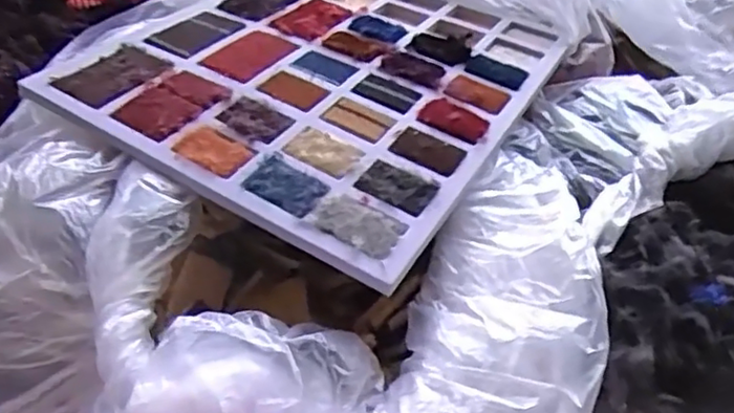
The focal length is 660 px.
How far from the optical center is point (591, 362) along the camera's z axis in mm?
414

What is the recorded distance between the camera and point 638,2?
81.5 centimetres

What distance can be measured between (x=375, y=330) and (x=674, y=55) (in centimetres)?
52.0

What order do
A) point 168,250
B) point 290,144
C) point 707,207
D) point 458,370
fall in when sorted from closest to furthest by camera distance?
point 458,370
point 168,250
point 290,144
point 707,207

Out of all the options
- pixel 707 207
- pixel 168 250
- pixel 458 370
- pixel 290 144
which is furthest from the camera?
pixel 707 207

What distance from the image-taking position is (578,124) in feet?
2.171

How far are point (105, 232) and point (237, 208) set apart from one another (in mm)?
91

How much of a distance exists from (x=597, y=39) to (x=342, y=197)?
487mm

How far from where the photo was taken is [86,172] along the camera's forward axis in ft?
1.568

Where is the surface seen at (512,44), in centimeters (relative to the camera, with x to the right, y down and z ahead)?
(15.7, -17.6, 71.3)

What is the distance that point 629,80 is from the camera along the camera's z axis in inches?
29.44

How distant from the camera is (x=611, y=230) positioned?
536 mm

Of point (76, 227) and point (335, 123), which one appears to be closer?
point (76, 227)

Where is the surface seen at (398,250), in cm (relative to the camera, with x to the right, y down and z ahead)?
(2.2, 3.0, 45.5)

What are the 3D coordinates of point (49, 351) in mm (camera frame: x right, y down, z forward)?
(-210, 96, 437)

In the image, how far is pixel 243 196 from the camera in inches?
18.84

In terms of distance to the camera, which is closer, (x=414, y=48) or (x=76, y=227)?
(x=76, y=227)

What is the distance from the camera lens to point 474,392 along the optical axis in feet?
1.304

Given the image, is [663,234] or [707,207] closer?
[663,234]

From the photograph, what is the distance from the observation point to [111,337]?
0.409m

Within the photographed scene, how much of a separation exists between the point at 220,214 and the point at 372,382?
0.173 meters

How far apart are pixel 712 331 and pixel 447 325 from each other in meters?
0.202

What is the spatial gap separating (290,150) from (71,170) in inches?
6.38
